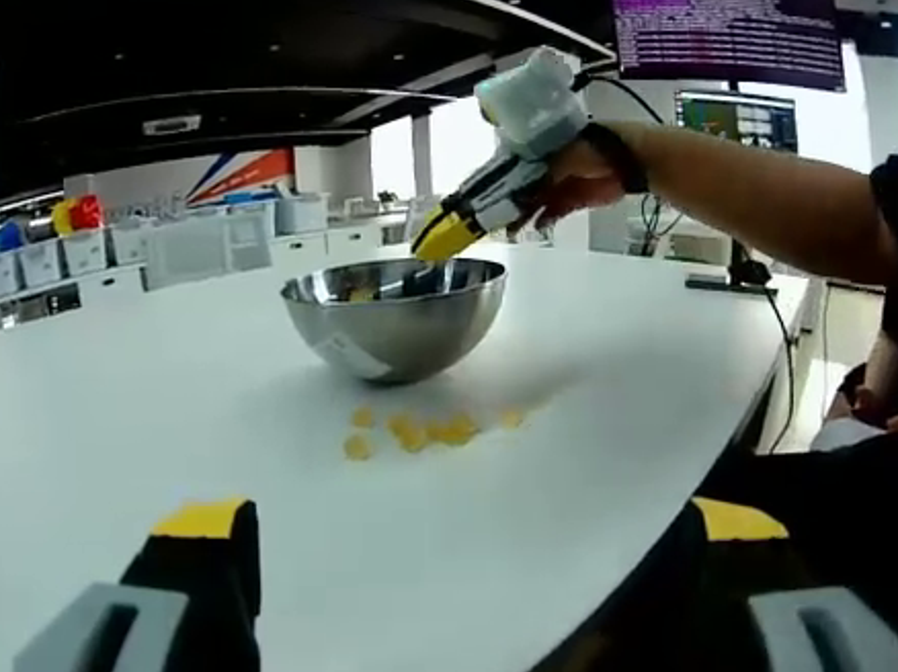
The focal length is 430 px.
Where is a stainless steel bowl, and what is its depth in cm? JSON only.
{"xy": [396, 322], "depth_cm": 29.8}
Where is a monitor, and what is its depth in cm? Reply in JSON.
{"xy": [755, 119], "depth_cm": 85.7}
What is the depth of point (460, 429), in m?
0.29
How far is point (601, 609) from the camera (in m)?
0.14
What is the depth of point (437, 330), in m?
0.31
